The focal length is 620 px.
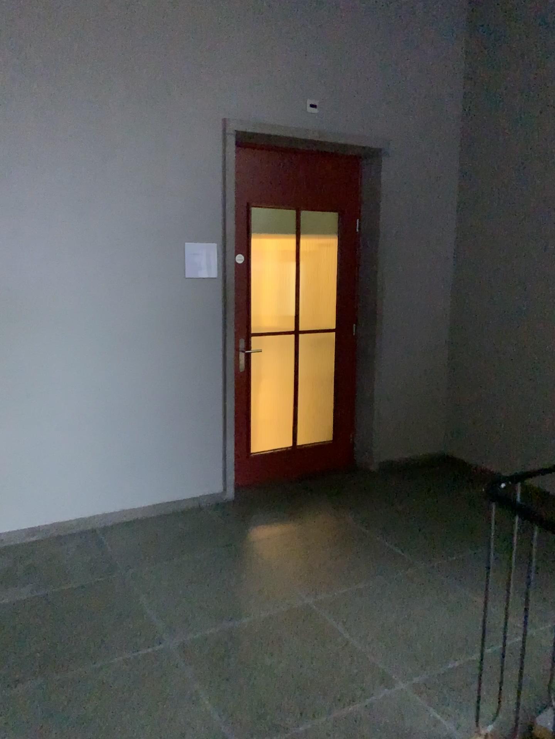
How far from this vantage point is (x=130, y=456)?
377 cm

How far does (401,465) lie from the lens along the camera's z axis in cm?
484

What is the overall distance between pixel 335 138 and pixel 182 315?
1.62 m

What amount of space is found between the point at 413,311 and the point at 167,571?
8.85ft

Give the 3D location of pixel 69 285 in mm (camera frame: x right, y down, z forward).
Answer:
(-1158, -423, 3443)

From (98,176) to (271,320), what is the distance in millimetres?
1504

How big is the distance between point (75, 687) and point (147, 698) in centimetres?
29

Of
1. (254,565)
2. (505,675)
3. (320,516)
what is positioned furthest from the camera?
(320,516)

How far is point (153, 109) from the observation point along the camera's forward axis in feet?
11.6

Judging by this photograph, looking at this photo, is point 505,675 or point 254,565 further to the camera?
point 254,565

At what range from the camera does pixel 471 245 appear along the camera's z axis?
184 inches

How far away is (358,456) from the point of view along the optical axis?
4.68m

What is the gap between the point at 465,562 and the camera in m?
3.28

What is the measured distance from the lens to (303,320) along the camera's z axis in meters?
4.45

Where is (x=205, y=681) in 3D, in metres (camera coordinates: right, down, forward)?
(-0.27, 1.21, 2.32)

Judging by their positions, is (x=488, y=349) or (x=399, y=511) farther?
(x=488, y=349)

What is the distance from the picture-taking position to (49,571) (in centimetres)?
312

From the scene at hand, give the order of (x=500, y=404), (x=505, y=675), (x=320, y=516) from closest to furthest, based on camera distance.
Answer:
1. (x=505, y=675)
2. (x=320, y=516)
3. (x=500, y=404)

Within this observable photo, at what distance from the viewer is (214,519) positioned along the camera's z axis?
3.82 meters

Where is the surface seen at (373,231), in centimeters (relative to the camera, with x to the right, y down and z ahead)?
(70, -94, 443)

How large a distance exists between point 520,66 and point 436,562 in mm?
3282

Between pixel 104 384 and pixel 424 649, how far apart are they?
7.31ft

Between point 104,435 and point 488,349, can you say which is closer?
point 104,435
